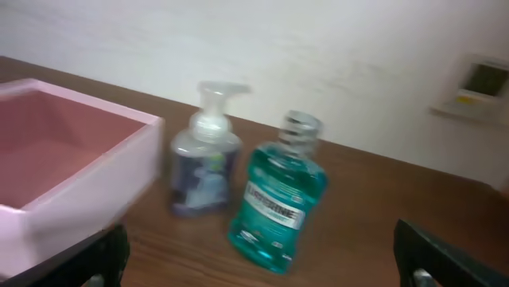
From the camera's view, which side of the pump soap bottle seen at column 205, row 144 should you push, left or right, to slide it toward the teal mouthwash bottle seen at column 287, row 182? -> Left.
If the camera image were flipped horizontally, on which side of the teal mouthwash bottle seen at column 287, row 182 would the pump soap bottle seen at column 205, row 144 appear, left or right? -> Right.
